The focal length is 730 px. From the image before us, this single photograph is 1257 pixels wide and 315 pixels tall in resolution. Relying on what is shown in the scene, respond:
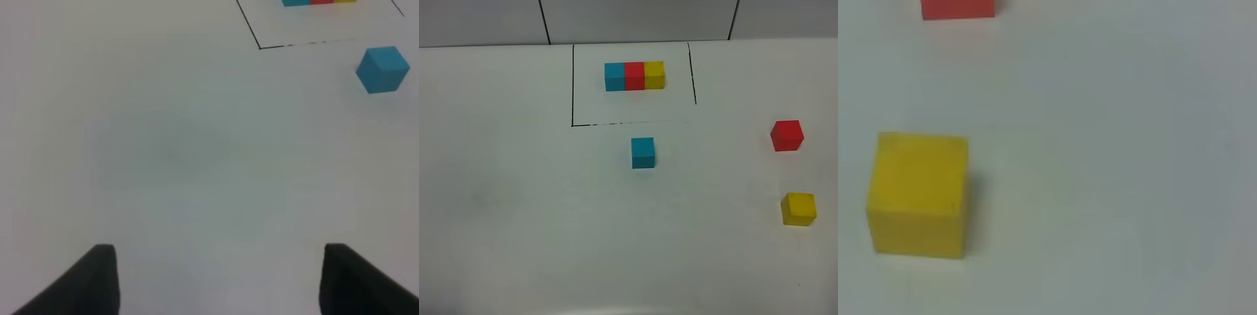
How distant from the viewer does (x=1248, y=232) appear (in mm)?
361

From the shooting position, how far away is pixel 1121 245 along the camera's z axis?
13.89 inches

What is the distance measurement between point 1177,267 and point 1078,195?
0.06 meters

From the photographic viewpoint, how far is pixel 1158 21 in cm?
42.3

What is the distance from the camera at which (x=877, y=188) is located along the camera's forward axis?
31.4 cm

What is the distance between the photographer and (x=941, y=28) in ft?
1.34

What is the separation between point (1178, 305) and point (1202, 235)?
0.122ft

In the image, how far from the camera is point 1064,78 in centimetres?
39.9

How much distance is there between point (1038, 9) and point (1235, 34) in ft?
0.36

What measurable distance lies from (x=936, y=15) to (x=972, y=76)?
44mm

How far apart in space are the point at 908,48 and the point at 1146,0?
140 millimetres

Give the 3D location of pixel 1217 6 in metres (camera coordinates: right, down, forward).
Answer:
(0.096, -0.086, 0.431)

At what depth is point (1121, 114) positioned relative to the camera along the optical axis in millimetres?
389

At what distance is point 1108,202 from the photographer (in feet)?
1.19

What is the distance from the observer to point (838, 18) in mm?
408

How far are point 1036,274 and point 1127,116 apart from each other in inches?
3.94

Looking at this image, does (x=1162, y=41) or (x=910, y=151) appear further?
(x=1162, y=41)

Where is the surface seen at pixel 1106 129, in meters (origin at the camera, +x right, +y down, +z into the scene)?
(0.030, -0.015, 0.385)

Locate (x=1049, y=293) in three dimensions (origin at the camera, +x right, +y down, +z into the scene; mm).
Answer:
(0, 61, 338)
